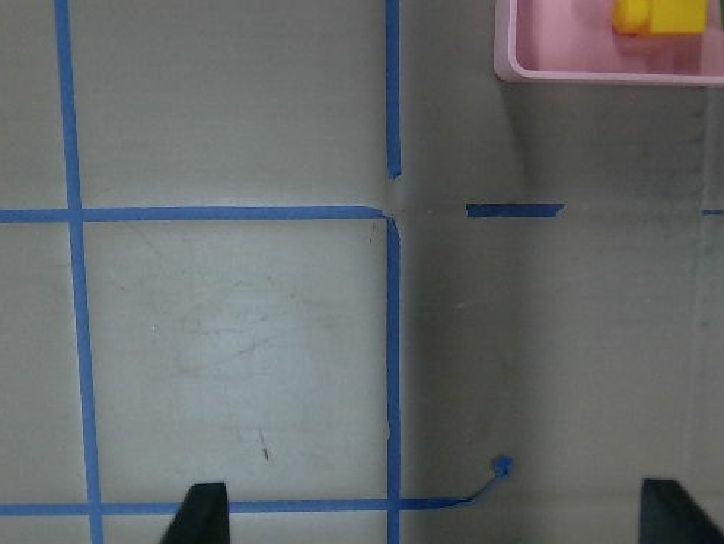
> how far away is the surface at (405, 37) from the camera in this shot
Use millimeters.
491 mm.
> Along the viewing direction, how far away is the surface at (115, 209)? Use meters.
0.517 m.
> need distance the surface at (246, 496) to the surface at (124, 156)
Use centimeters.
28.5 cm.
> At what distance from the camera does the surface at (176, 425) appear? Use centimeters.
54.7 cm.
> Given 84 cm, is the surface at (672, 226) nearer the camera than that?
Yep.
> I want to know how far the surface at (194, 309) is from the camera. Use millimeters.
530 mm.
